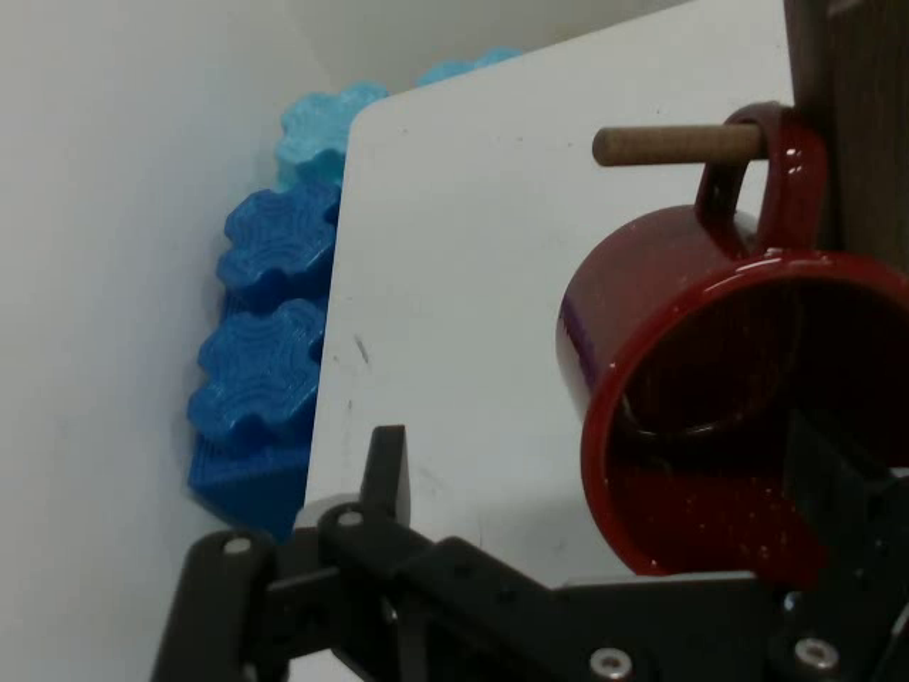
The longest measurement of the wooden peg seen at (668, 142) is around 4.5 centimetres.
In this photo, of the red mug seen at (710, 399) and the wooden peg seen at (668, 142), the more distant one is the red mug.
